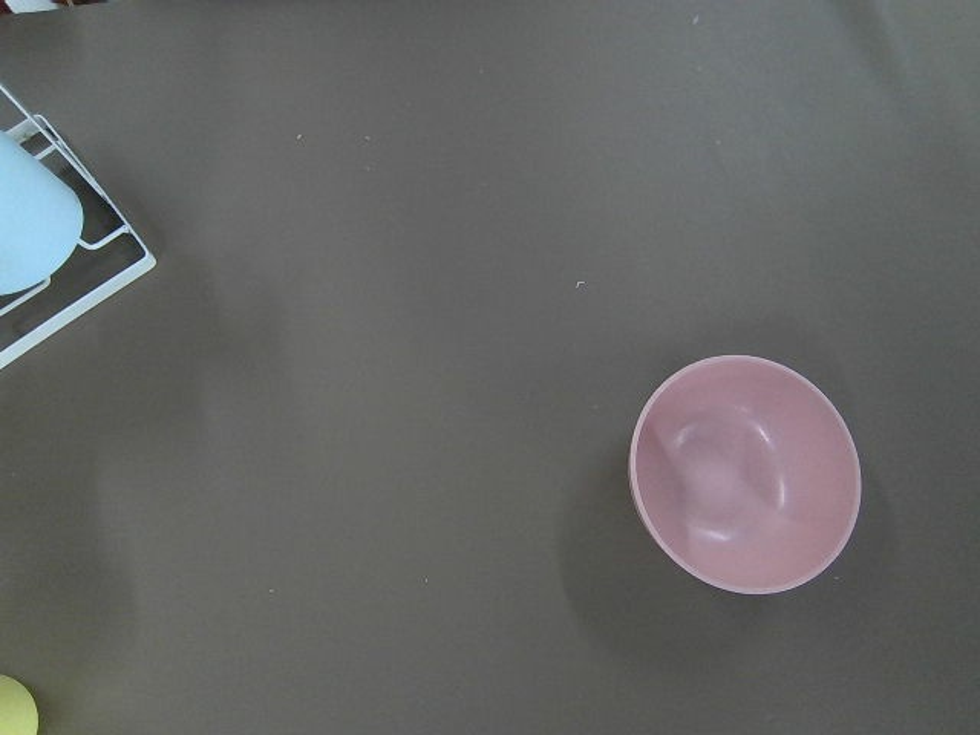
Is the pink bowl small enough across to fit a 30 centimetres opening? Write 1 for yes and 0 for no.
1
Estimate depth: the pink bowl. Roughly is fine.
45 centimetres
